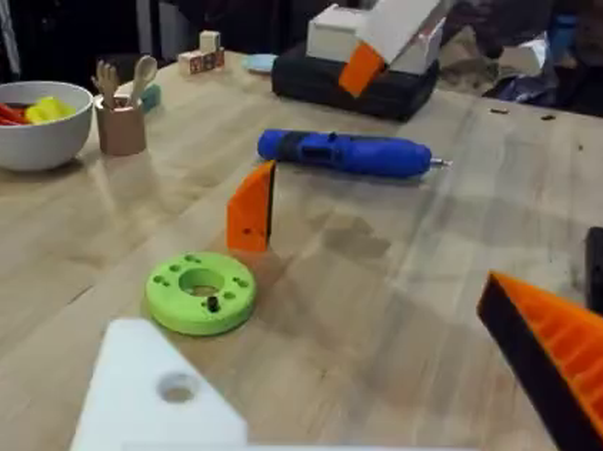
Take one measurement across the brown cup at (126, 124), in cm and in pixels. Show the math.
Actual size ≈ 5.6 cm
Edge pixels: (98, 128), (144, 123)
Apparent size = sqrt((144 - 98)^2 + (128 - 123)^2) = 46 px
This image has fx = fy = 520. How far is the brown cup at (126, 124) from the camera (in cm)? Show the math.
Distance = focal length * actual size / apparent size = 520 * 5.6 / 46 = 63.3 cm
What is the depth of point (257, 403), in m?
0.35
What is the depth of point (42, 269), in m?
0.46
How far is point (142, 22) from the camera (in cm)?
243.4
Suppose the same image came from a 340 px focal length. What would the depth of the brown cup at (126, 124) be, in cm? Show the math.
Distance = focal length * actual size / apparent size = 340 * 5.6 / 46 = 41.4 cm
